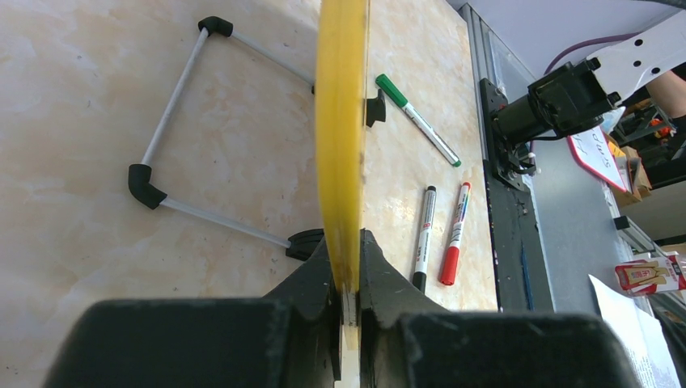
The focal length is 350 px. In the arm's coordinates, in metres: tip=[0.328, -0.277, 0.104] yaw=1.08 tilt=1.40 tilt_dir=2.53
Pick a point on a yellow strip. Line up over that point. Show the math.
Yellow strip: at (341, 46)
Going straight down, the gripper lands at: (261, 282)
Error right in the image ≈ -0.059 m, after correcting for the viewing angle (in raw pixels, the point is right of the landing spot)
Error up in the image ≈ -0.002 m
Image right, in the arm's axes = (cos(yaw), sin(yaw)) = (cos(1.08), sin(1.08)) = (0.471, 0.882)
Image up, in the arm's axes = (-sin(yaw), cos(yaw)) = (-0.882, 0.471)
Move = error right × image right + error up × image up = -0.059 × (0.471, 0.882) + (-0.002) × (-0.882, 0.471) = (-0.026, -0.053) m
Target = tip + move = (0.328, -0.277) + (-0.026, -0.053) = (0.302, -0.330) m
Length of the move = √((-0.026)² + (-0.053)²) = 0.059 m
Lined up already (within 0.02 m)? 0.059 ≥ 0.02, so no
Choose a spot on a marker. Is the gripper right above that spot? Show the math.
Marker: at (449, 271)
Going straight down, the gripper lands at: (261, 282)
Error right in the image ≈ 0.184 m
Error up in the image ≈ 0.038 m
Image right, in the arm's axes = (cos(yaw), sin(yaw)) = (cos(1.08), sin(1.08)) = (0.471, 0.882)
Image up, in the arm's axes = (-sin(yaw), cos(yaw)) = (-0.882, 0.471)
Move = error right × image right + error up × image up = 0.184 × (0.471, 0.882) + 0.038 × (-0.882, 0.471) = (0.053, 0.180) m
Target = tip + move = (0.328, -0.277) + (0.053, 0.180) = (0.381, -0.097) m
Length of the move = √(0.053² + 0.180²) = 0.188 m
Lined up (within 0.02 m)? 0.188 ≥ 0.02, so no
